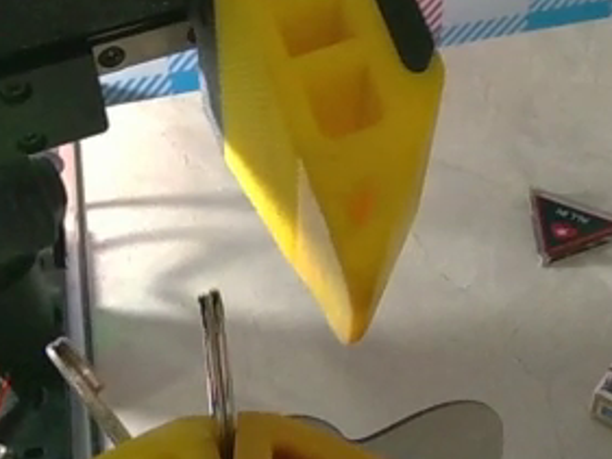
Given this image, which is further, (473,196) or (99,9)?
(473,196)

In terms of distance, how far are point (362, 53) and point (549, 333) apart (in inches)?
16.13

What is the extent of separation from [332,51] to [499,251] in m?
0.449

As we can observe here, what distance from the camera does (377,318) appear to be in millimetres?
517

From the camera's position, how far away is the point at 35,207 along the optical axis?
1.380ft

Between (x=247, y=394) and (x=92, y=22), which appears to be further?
(x=247, y=394)

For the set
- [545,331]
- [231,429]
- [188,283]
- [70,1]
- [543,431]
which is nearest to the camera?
[231,429]

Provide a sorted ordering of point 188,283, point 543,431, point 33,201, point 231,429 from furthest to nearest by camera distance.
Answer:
point 188,283 → point 543,431 → point 33,201 → point 231,429

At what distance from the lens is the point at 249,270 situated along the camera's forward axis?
0.551 meters

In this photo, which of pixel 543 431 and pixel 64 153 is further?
pixel 64 153

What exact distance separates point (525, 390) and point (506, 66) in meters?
0.342

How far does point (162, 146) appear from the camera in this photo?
2.173ft

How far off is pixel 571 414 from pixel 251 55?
383mm

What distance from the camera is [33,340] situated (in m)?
0.471

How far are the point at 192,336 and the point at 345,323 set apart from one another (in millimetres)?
393

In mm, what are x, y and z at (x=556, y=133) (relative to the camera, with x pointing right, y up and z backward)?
(184, 72, -653)

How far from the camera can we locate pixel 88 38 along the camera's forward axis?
0.158m

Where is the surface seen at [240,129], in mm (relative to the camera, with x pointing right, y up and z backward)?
(-12, 18, -149)

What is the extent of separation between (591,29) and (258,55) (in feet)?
2.345

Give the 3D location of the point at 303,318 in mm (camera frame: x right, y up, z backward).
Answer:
(-2, -52, -518)

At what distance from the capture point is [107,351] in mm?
503

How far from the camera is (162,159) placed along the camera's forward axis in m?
0.646

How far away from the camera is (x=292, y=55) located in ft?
0.423
